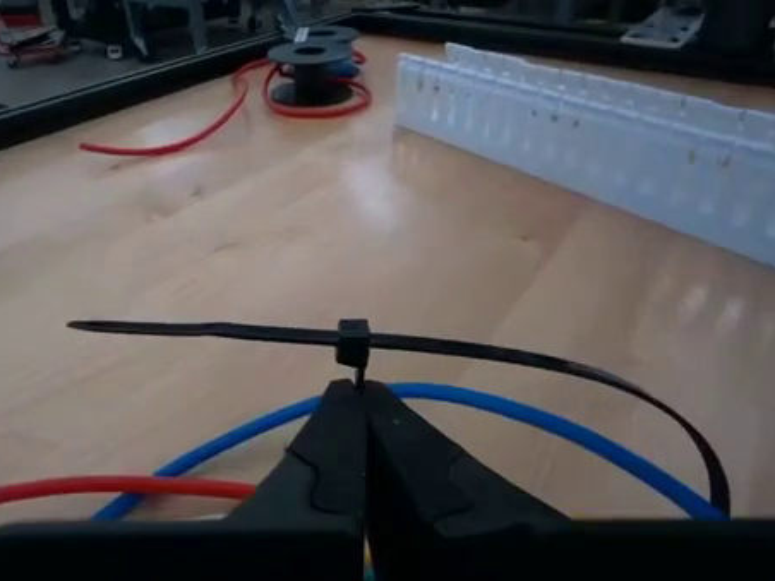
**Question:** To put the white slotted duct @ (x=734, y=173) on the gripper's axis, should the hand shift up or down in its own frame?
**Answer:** up

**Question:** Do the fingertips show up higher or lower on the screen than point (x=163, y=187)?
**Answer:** lower

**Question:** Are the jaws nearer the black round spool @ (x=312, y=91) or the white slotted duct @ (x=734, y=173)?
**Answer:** the white slotted duct

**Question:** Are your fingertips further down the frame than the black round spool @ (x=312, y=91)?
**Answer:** yes

